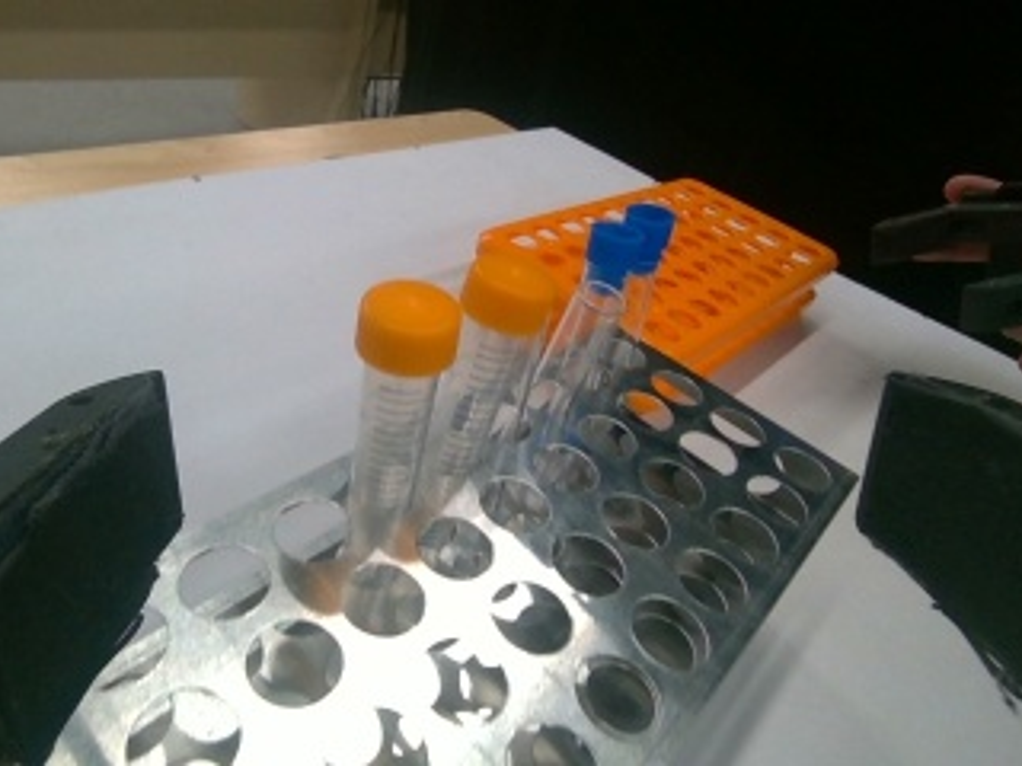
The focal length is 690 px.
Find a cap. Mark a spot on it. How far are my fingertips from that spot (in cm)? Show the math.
Where the fingertips would meet: pixel (506, 422), depth ≈ 11.2 cm
Cap: pixel (407, 327), depth ≈ 13.6 cm
Ahead = object depth - fingertip depth = 13.6 - 11.2 = 2.4 cm
Right of the fingertips ≈ -1.7 cm
Down from the fingertips ≈ -1.7 cm
Total distance = √(ahead² + right² + down²) = √(2.4² + (-1.7)² + (-1.7)²) = 3.4 cm
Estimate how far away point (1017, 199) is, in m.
0.38
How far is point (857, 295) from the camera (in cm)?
53.6
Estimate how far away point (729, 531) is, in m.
0.19
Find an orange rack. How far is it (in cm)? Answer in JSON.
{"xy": [742, 266], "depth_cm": 40.4}
